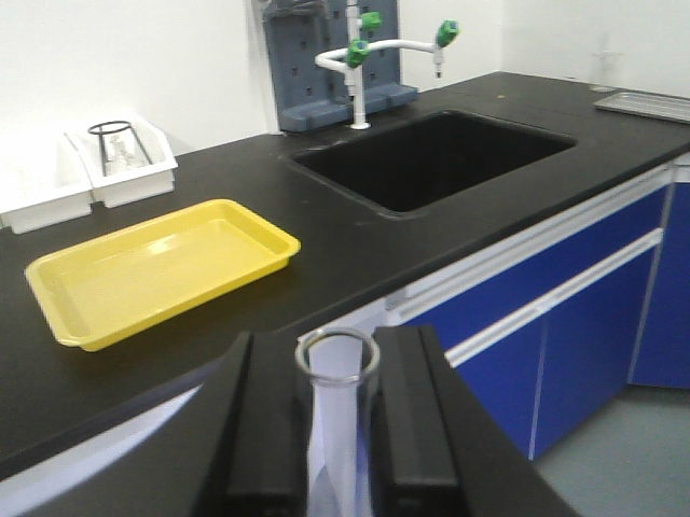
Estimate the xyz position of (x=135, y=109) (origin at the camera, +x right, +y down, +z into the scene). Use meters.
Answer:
(-0.442, -0.282, 1.194)

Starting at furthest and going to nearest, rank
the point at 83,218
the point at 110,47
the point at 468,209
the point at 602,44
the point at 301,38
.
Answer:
the point at 602,44 → the point at 301,38 → the point at 110,47 → the point at 83,218 → the point at 468,209

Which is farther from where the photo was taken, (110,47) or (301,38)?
(301,38)

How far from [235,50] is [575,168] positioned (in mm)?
801

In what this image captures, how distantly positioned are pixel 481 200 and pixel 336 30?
2.249 feet

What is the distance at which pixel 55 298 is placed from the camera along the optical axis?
729 millimetres

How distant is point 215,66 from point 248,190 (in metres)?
0.39

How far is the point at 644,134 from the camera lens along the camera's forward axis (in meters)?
1.14

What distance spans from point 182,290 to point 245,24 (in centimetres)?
77.0

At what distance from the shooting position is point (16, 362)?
0.64 metres

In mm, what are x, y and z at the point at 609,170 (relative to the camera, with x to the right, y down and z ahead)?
(513, -120, 995)

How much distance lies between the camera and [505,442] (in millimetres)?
81

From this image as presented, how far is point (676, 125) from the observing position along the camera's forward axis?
3.853 ft

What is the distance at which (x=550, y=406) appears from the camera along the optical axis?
1224 mm

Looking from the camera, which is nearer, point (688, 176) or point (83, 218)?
point (83, 218)

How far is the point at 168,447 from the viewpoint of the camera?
78 millimetres

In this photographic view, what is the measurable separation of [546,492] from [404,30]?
5.206ft

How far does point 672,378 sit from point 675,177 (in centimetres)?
59.5

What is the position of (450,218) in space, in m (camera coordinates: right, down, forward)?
(0.193, -0.029, 0.878)

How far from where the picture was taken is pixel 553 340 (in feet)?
3.68

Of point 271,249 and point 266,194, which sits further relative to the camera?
point 266,194

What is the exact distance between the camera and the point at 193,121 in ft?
4.18

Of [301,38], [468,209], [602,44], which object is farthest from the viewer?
[602,44]
